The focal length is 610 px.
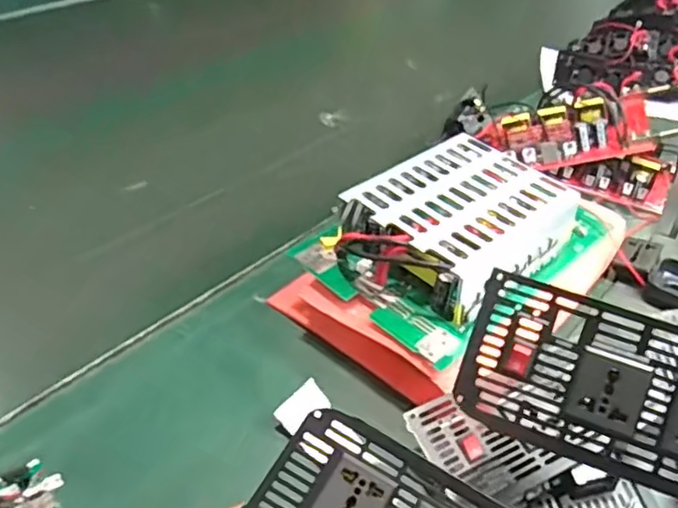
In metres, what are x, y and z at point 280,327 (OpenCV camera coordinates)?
(-0.048, 0.065, 0.555)

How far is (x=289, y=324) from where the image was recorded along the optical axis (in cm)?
55.7

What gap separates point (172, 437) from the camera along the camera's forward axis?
47.2cm

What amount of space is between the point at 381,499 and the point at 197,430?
17.2 cm

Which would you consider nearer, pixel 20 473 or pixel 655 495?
pixel 655 495

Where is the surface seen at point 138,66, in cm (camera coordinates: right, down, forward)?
(-45.4, -43.6, 158.2)

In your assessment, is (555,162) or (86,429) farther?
(555,162)

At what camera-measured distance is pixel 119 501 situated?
17.33 inches

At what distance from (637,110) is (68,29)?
1125 mm

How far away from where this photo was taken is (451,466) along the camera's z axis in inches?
16.37

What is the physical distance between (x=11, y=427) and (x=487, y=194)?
407mm

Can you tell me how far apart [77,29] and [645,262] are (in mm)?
1247

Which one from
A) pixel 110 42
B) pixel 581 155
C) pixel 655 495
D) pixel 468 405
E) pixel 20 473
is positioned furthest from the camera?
pixel 110 42

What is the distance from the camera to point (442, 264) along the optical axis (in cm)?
47.4

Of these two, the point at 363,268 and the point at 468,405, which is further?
the point at 363,268

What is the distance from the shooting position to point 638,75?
853 millimetres

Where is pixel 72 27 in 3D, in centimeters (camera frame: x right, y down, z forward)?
(-51.3, -44.6, 136.9)

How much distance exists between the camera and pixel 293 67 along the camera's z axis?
6.494ft

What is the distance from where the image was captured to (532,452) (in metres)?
0.410

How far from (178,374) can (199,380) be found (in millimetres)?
17

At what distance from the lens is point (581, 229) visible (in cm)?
54.8

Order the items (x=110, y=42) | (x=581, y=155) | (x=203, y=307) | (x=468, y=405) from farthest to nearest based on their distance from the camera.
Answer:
(x=110, y=42) > (x=581, y=155) > (x=203, y=307) > (x=468, y=405)

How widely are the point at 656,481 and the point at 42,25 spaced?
1338mm
